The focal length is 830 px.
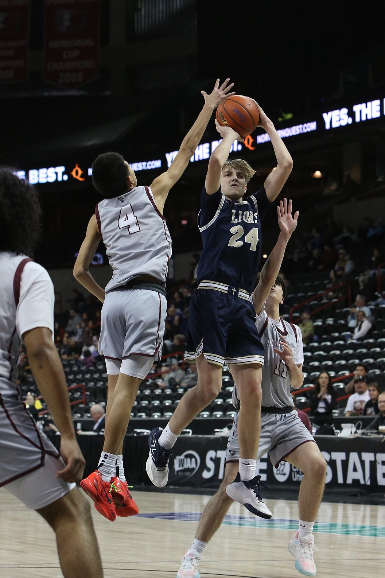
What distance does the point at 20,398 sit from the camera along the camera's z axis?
2.99m

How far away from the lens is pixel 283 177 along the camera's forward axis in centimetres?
534

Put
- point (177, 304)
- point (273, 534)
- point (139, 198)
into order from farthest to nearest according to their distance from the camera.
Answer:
point (177, 304)
point (273, 534)
point (139, 198)

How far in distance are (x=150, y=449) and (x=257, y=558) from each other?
1.36 m

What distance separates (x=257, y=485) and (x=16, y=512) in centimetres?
585

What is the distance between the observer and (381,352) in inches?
618

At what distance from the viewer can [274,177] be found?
5.38m

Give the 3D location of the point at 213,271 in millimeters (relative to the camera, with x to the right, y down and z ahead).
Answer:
(134, -112, 5180)

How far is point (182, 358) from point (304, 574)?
15733mm

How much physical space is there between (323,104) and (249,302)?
18.4 meters

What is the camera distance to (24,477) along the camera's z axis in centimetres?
290

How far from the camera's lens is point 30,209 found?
307 centimetres

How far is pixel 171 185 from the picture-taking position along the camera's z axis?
17.0 feet

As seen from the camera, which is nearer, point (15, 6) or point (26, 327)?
point (26, 327)

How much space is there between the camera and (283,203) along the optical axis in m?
5.61

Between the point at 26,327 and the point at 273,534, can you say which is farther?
the point at 273,534

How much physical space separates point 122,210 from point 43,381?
2.38 meters

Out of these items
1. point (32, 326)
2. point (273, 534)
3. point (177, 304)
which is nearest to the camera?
point (32, 326)

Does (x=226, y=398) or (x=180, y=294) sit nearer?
(x=226, y=398)

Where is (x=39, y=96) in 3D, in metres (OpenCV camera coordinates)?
(-6.45, -8.12, 35.00)

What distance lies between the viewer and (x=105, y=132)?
1313 inches

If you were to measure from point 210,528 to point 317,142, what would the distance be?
69.9 ft

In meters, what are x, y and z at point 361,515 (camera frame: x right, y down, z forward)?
(1.90, 2.55, 9.32)
